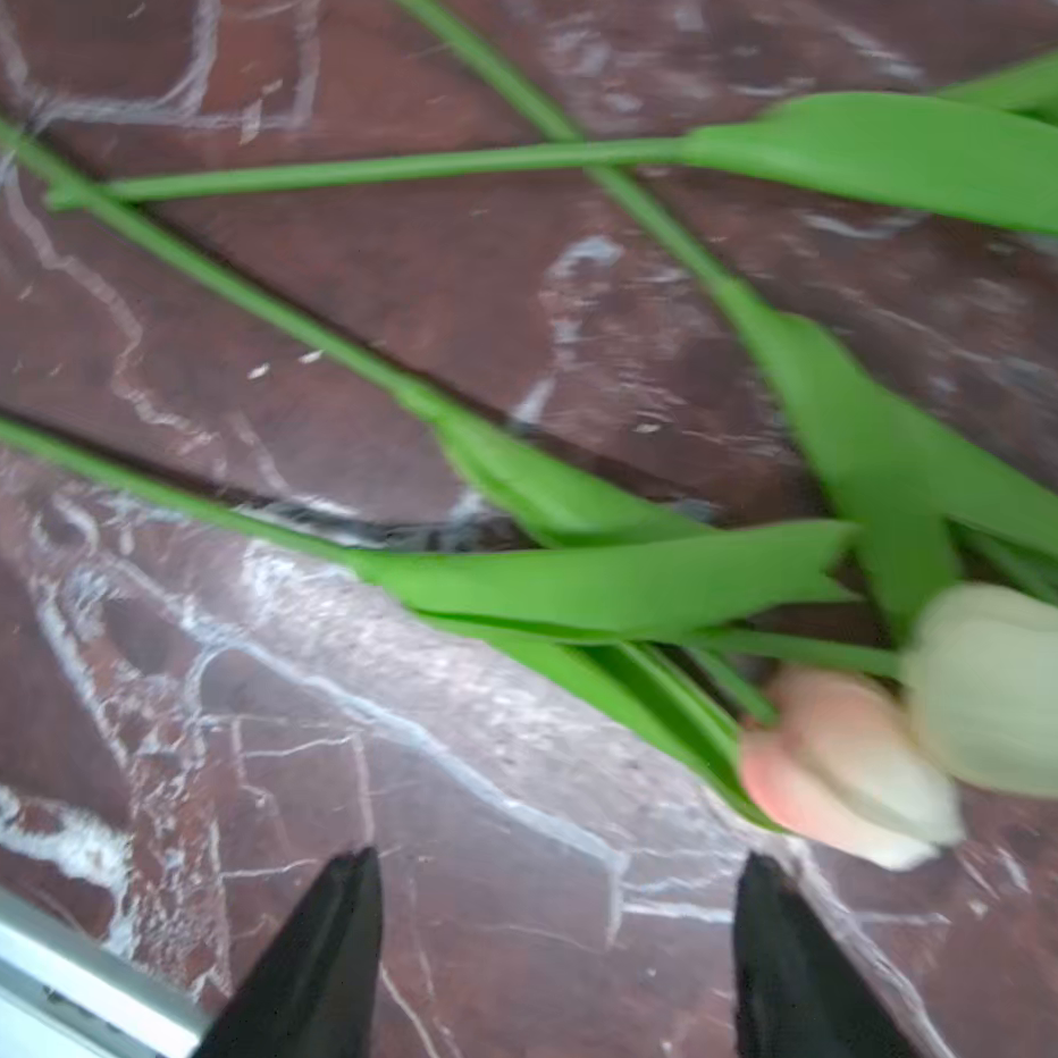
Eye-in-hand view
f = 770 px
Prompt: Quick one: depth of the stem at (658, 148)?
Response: 0.184 metres

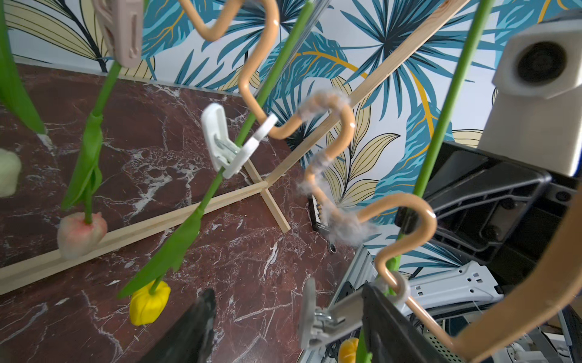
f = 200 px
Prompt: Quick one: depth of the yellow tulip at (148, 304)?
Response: 0.203 metres

